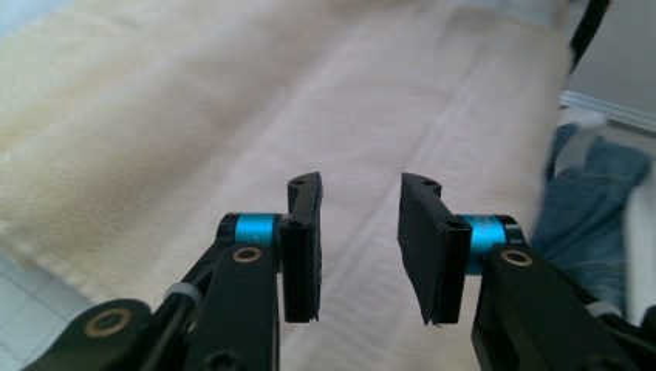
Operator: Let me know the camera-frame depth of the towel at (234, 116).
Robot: The towel at (234, 116) sits about 229 millimetres away.
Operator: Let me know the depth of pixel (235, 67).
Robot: Pixel (235, 67) sits about 262 millimetres away.
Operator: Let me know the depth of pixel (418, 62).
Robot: Pixel (418, 62) sits about 258 millimetres away.
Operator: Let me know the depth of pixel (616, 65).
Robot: Pixel (616, 65) sits about 994 millimetres away.
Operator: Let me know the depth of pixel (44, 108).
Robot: Pixel (44, 108) sits about 240 millimetres away.
